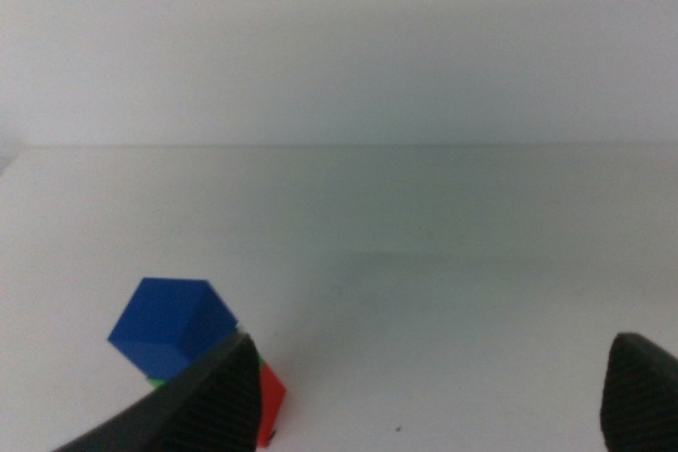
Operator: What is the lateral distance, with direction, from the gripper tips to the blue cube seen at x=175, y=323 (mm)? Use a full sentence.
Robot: The horizontal offset in the image from the tool tip to the blue cube seen at x=175, y=323 is 149mm left.
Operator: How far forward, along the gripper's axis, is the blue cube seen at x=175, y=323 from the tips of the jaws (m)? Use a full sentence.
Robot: Moving straight along its axis, the tool tip reaches the level of the blue cube seen at x=175, y=323 after 0.212m.
